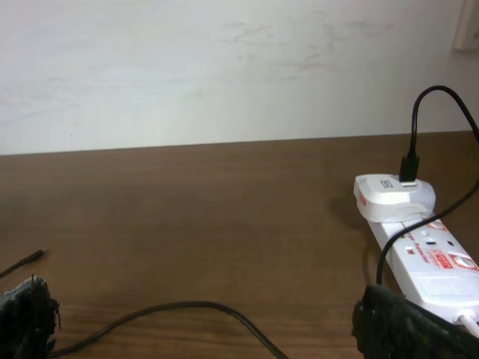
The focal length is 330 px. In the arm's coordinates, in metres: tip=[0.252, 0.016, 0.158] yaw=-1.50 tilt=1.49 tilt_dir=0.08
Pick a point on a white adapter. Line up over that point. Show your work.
White adapter: pixel (393, 200)
Where the gripper would land: below the image
Offset right in the image ≈ 0.175 m
Offset up in the image ≈ 0.212 m
Image right, in the arm's axes = (cos(yaw), sin(yaw)) = (cos(-1.50), sin(-1.50)) = (0.071, -0.997)
Image up, in the arm's axes = (-sin(yaw), cos(yaw)) = (0.997, 0.071)
Move = offset right × image right + offset up × image up = 0.175 × (0.071, -0.997) + 0.212 × (0.997, 0.071) = (0.224, -0.159) m
New position = tip + move = (0.252, 0.016) + (0.224, -0.159) = (0.476, -0.143) m
Distance to move = √(0.224² + (-0.159)²) = 0.275 m
Lined up already (within 0.02 m)? 0.275 ≥ 0.02, so no
